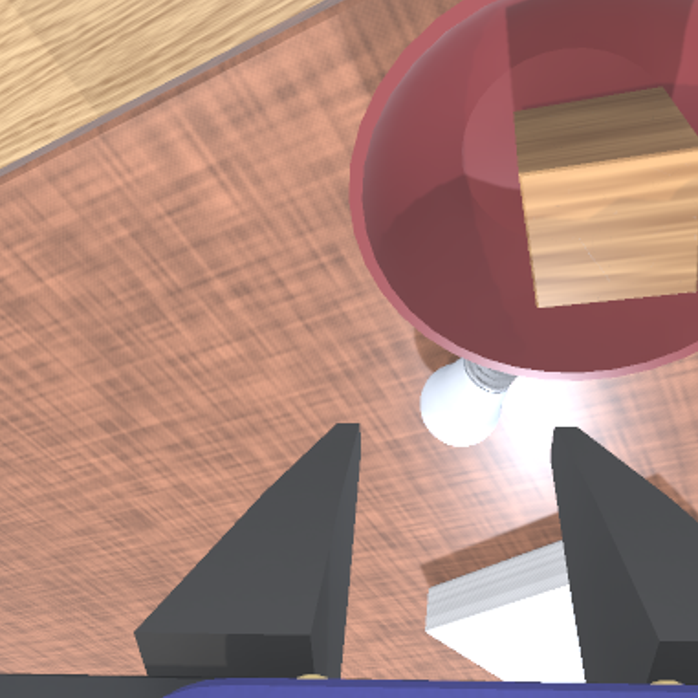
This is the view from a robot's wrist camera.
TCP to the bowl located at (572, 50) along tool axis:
63 mm
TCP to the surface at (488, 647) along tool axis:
87 mm
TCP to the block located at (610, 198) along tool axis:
28 mm
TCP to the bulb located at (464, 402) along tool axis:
62 mm
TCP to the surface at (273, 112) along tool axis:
77 mm
